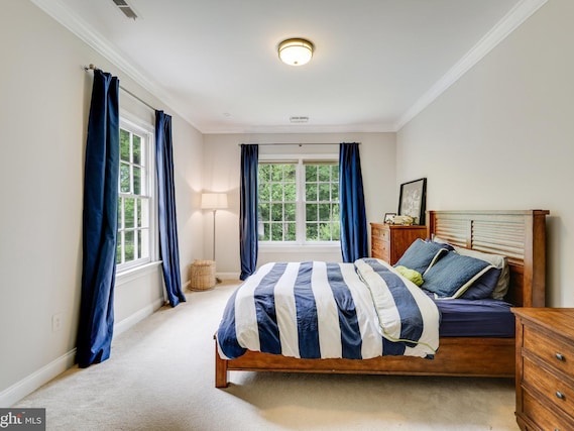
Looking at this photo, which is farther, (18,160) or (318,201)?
(318,201)

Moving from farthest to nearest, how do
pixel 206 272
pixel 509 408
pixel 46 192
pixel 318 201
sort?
pixel 318 201 > pixel 206 272 > pixel 46 192 > pixel 509 408

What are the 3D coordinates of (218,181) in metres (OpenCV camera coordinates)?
(-1.21, -0.61, 5.11)

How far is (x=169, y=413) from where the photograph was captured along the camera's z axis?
5.75ft

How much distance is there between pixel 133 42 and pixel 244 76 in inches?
41.0

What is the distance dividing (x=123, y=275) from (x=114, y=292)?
7.8 inches

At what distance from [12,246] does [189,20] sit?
78.2 inches

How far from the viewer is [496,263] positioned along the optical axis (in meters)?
2.11

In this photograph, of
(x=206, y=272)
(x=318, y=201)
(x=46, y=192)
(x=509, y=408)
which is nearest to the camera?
(x=509, y=408)

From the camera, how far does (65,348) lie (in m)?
2.25

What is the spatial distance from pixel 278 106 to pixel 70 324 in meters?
3.31

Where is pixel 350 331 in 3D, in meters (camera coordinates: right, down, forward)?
(0.42, 0.75, 1.83)

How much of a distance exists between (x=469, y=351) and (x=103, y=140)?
3204 mm

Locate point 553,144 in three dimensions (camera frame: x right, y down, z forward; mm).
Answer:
(1737, -459, 1785)

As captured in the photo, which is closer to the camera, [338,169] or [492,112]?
[492,112]

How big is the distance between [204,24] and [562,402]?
125 inches

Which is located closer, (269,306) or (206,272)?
(269,306)

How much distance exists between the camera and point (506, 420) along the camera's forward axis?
160cm

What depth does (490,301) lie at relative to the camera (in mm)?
2005

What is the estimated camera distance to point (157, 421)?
169 centimetres

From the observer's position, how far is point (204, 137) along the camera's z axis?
16.8ft

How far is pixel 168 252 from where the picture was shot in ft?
12.2

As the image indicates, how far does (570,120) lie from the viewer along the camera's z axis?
166cm
